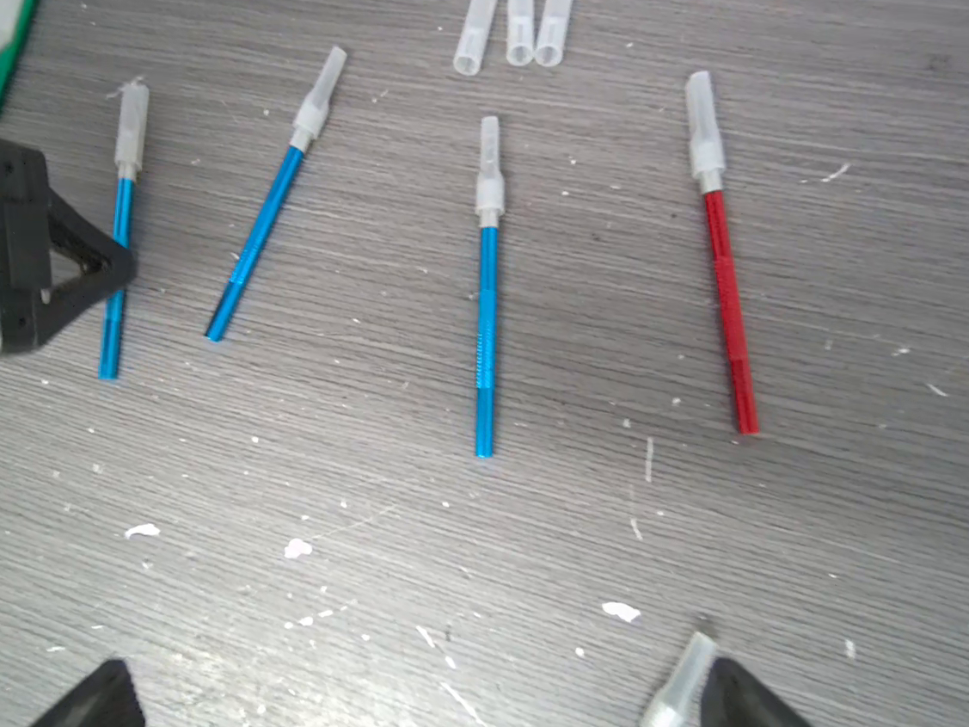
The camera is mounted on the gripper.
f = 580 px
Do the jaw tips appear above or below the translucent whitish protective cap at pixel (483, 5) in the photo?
Below
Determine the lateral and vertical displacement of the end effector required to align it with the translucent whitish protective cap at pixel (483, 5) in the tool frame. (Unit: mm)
24 mm right, 105 mm up
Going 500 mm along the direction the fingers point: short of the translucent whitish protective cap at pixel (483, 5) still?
No
